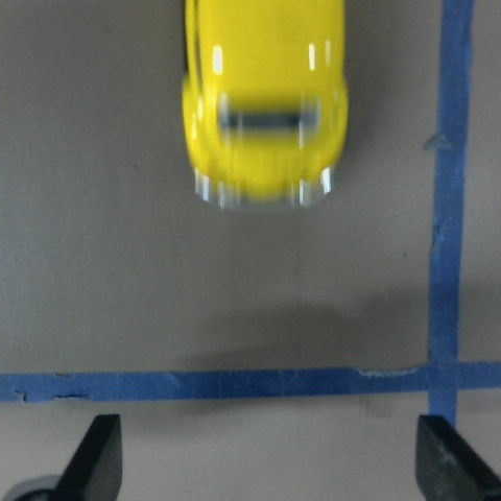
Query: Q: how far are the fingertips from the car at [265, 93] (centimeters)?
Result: 10.5 centimeters from the fingertips.
